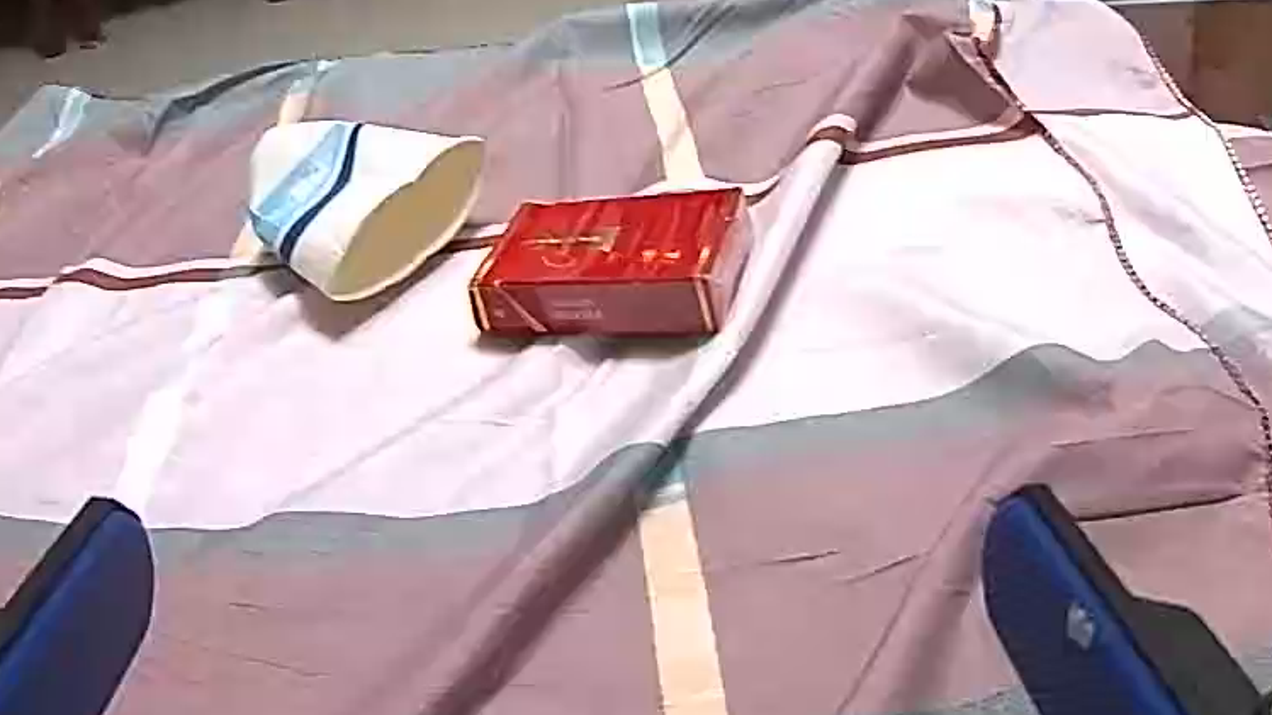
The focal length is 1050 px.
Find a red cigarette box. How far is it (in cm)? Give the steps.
Location: (612, 265)
Edge pixels: (477, 267), (742, 261)
Apparent span = sqrt((742 - 477)^2 + (267 - 261)^2) = 265 px
Actual span ≈ 9.5 cm
Depth = focal length * actual span / apparent span = 1050 * 9.5 / 265 = 37.6 cm
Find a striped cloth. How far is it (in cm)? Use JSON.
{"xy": [676, 554], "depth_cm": 27.9}
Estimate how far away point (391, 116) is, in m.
0.533
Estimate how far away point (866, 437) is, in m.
0.301
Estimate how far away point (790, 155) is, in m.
0.437
